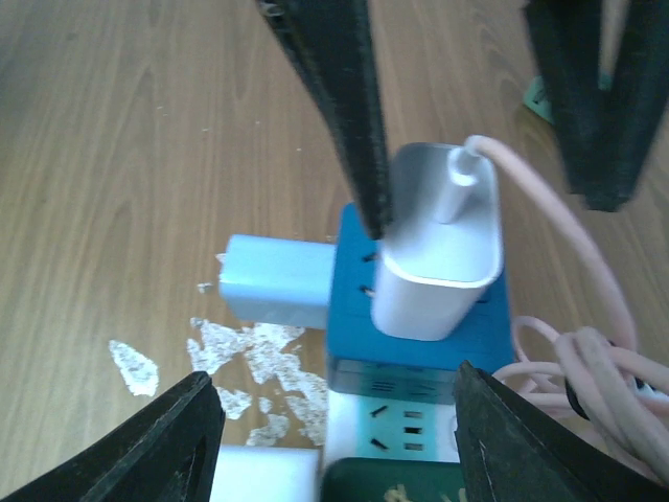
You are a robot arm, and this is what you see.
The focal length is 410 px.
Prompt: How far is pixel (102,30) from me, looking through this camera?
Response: 32.9 cm

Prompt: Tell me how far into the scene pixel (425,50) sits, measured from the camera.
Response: 33.5 cm

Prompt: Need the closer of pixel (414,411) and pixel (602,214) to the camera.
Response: pixel (414,411)

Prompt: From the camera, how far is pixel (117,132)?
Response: 27.9 cm

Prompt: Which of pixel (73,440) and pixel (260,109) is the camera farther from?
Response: pixel (260,109)

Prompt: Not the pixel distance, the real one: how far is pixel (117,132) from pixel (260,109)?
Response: 9.9 cm

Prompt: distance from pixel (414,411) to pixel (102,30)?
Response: 36.8 cm

